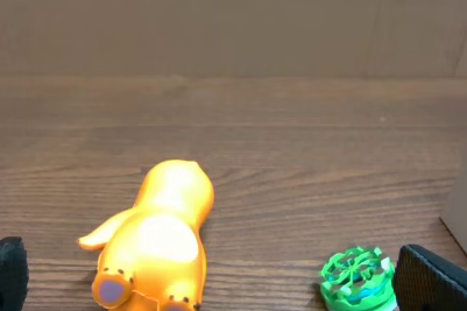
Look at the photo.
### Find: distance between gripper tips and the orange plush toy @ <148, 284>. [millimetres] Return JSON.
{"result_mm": 132}

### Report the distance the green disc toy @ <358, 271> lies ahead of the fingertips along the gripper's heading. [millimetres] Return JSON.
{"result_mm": 109}

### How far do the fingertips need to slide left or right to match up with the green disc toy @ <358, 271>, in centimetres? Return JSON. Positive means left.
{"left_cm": -9.5}

